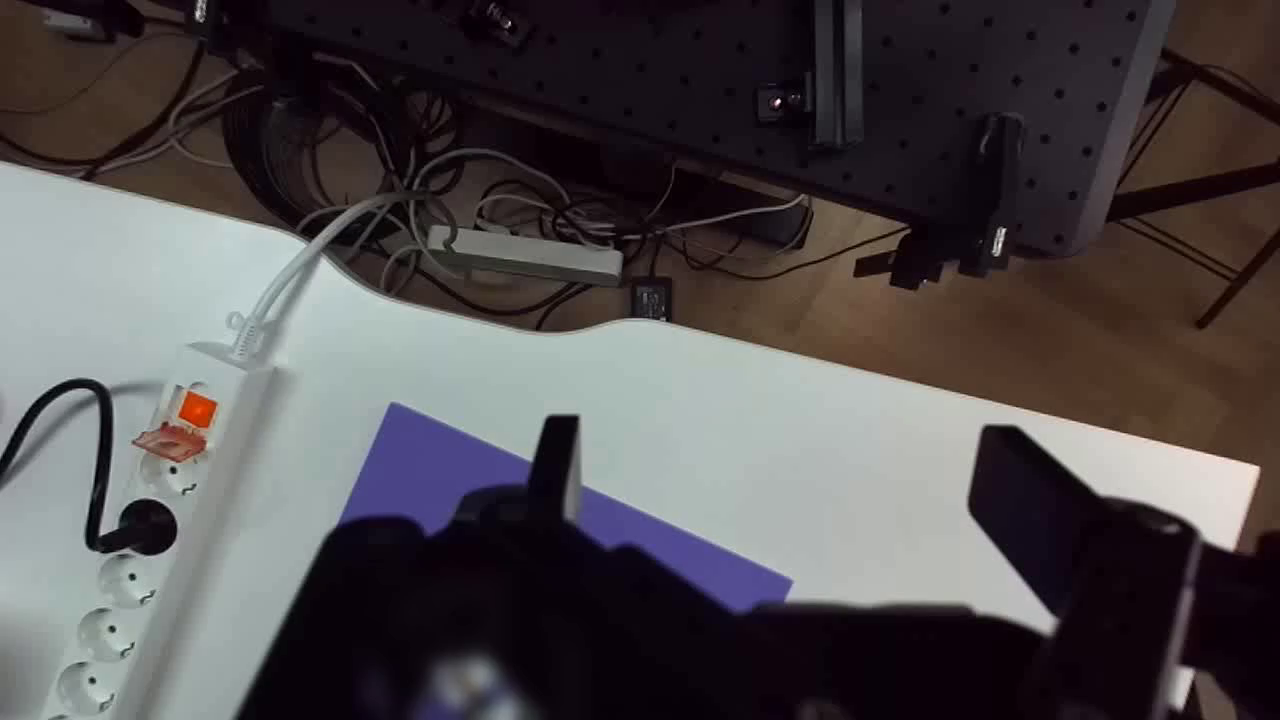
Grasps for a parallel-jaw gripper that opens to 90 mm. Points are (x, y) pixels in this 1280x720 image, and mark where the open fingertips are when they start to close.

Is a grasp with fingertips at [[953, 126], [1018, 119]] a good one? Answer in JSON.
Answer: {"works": false, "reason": "off_balance"}

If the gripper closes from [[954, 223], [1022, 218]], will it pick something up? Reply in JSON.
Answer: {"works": true}

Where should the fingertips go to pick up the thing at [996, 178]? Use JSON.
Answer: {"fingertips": [[964, 193], [1022, 198]]}

